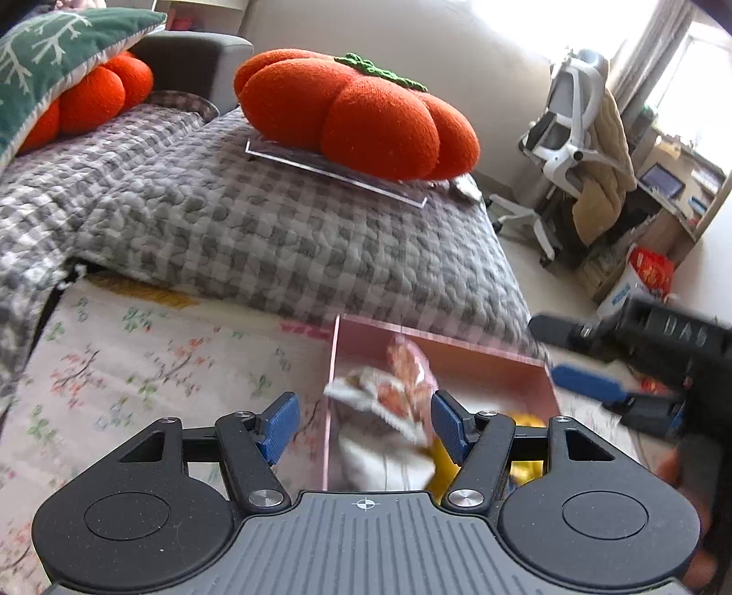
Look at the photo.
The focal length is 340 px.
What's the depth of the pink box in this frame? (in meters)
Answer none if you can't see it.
About 0.339 m
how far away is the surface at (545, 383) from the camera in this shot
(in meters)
About 0.344 m
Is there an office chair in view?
Yes
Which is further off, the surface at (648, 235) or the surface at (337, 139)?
The surface at (648, 235)
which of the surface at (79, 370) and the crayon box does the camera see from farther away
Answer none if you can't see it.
none
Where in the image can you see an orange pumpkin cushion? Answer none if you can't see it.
(362, 115)
